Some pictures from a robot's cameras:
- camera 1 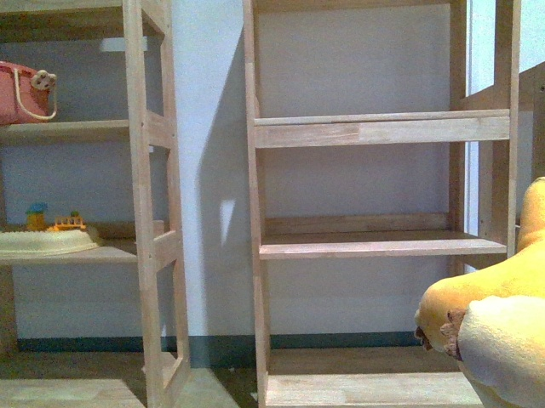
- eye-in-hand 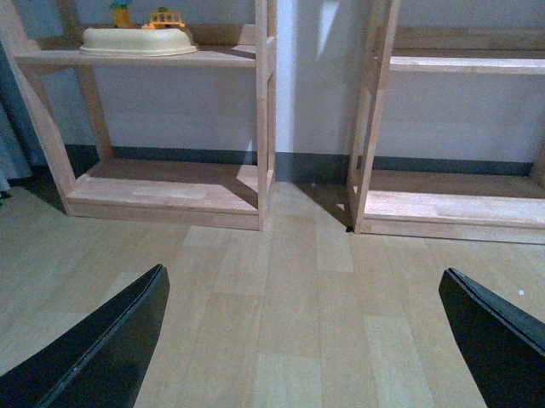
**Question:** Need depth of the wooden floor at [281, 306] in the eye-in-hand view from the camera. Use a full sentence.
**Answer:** Seen from the camera, the wooden floor at [281, 306] in the eye-in-hand view lies at a depth of 74.7 centimetres.

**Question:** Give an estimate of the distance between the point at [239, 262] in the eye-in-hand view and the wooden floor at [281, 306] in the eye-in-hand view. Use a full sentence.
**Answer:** Taking depth into account, the point at [239, 262] in the eye-in-hand view and the wooden floor at [281, 306] in the eye-in-hand view are 17.3 centimetres apart.

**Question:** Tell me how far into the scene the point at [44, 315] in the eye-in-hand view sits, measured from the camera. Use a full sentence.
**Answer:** The scene depth at the point at [44, 315] in the eye-in-hand view is 69.9 centimetres.

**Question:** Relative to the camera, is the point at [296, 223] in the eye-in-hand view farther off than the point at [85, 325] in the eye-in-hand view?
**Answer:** yes

